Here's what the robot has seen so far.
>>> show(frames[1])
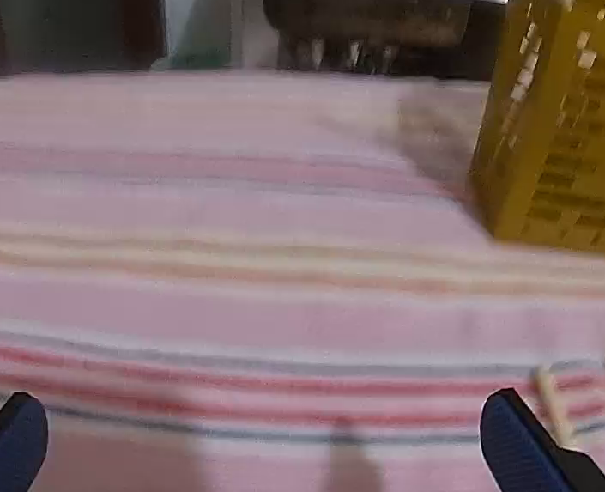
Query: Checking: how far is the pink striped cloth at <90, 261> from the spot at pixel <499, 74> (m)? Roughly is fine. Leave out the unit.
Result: 0.24
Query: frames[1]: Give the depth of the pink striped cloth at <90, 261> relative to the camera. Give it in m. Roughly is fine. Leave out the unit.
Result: 0.23
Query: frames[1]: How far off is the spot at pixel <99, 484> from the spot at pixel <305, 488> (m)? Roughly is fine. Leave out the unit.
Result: 0.07
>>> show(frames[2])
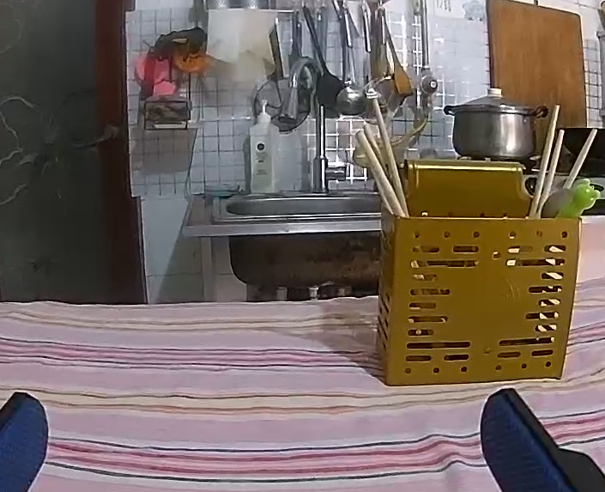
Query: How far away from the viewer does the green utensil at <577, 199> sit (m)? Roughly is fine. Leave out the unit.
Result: 0.37
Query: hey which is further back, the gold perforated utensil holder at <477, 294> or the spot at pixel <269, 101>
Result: spot at pixel <269, 101>
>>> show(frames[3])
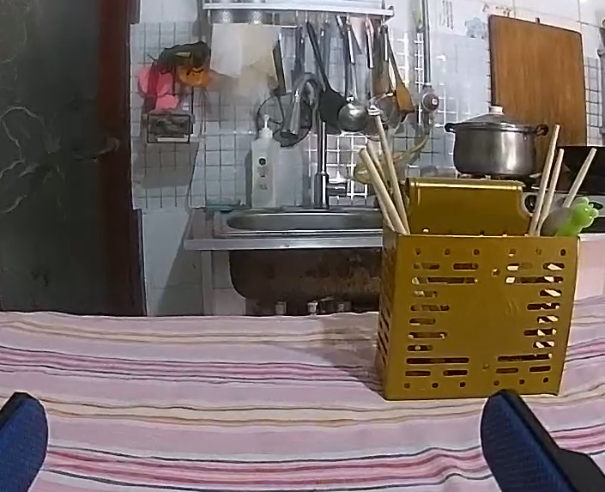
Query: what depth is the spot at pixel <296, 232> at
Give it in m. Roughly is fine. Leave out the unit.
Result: 1.15
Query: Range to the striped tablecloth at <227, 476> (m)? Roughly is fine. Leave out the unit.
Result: 0.29
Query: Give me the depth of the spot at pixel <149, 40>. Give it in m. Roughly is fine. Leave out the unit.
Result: 1.53
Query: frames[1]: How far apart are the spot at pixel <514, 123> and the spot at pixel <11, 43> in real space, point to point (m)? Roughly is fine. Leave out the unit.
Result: 1.63
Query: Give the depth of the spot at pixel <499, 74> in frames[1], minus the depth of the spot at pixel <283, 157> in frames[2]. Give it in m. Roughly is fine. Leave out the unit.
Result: -1.32
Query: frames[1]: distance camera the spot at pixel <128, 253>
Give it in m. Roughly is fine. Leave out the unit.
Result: 0.24
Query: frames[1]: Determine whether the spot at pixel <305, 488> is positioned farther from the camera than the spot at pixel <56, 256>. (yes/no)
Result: No
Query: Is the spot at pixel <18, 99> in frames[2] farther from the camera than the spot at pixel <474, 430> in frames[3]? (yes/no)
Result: Yes
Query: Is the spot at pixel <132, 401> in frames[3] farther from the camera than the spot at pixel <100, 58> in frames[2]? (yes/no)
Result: No
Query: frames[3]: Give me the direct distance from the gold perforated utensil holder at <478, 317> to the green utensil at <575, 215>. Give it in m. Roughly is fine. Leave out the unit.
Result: 0.11
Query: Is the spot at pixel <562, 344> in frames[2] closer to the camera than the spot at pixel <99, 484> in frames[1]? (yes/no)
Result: No
